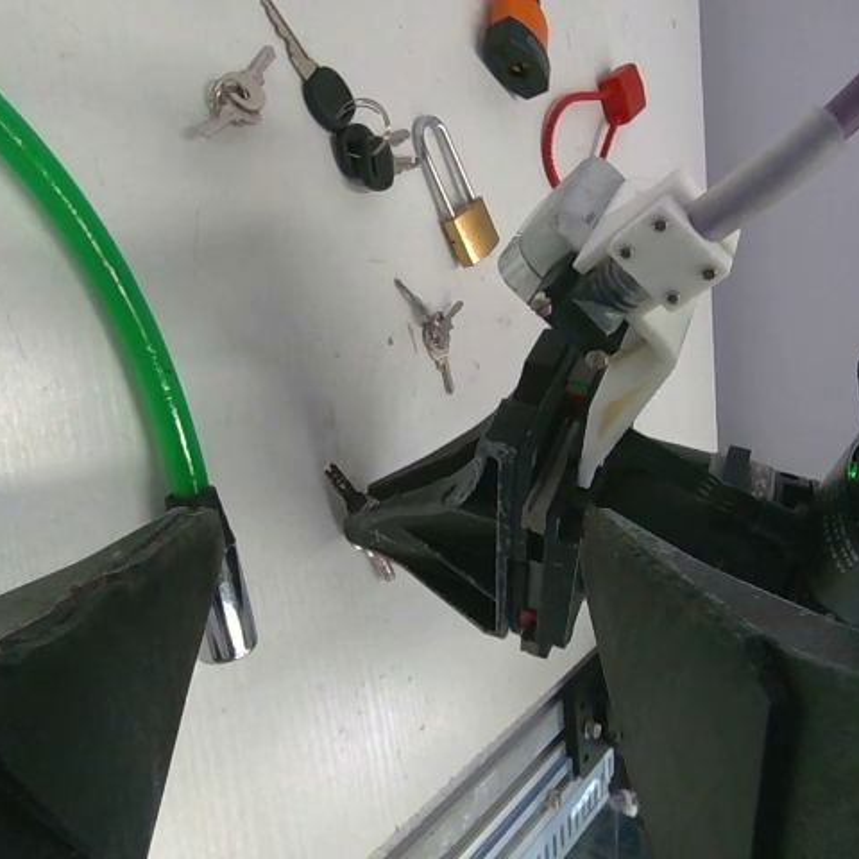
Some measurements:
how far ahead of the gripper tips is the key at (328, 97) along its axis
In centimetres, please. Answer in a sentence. The forward offset of the key at (328, 97) from the gripper's fingertips along the gripper's pointing direction is 20.6 centimetres.
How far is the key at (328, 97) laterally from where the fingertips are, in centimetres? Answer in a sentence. Measured sideways from the fingers, the position of the key at (328, 97) is 3.0 centimetres to the left.
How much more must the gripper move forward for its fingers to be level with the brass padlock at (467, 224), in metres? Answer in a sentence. Looking down the gripper's axis, the fingertips are behind the brass padlock at (467, 224) by 0.226 metres.
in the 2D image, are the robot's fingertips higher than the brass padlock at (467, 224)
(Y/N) N.
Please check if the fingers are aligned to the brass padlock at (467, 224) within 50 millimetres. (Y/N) N
